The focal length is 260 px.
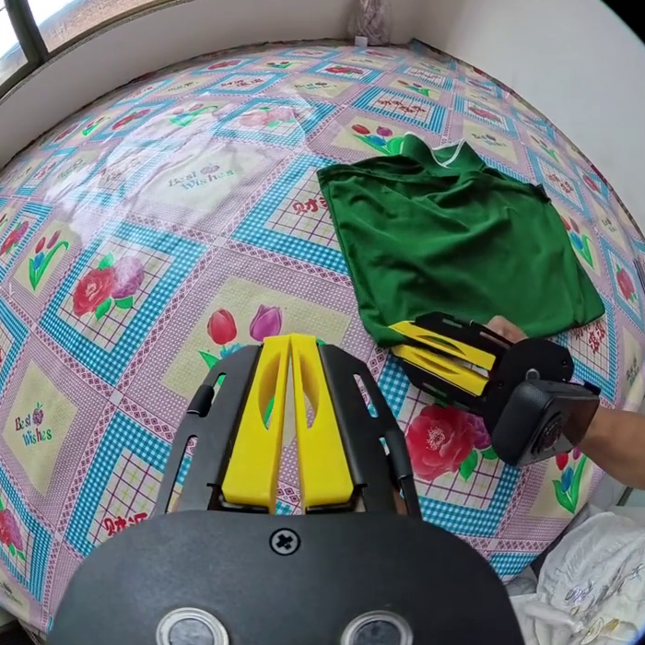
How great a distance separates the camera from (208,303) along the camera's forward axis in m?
0.308

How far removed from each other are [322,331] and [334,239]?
14.2 cm

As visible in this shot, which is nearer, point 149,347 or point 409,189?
point 149,347

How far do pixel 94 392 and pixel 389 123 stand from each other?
2.549 feet

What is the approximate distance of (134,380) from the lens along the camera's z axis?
0.862 feet

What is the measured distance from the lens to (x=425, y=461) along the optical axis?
0.820ft

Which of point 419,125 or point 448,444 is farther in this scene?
point 419,125

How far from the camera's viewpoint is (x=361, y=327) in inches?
12.05

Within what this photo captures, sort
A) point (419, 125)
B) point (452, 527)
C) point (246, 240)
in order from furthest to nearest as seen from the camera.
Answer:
point (419, 125), point (246, 240), point (452, 527)

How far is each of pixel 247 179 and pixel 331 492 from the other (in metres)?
0.467

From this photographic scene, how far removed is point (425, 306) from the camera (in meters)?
0.307

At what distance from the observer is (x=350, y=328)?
0.305 metres

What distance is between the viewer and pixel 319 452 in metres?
0.071

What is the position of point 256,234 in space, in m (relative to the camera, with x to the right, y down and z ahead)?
(-0.093, -0.128, 0.354)

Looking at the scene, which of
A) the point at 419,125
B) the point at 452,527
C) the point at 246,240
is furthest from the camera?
the point at 419,125

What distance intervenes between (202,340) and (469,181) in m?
0.508

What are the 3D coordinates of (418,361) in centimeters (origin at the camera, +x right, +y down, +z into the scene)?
(9.7, 3.8, 24.8)

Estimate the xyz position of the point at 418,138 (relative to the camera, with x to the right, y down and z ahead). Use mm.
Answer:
(196, -361, 422)

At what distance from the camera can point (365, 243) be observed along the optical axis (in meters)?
0.340

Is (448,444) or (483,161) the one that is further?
(483,161)

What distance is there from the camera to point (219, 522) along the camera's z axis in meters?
0.043

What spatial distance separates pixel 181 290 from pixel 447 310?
13.71 inches

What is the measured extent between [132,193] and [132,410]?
41.6 centimetres
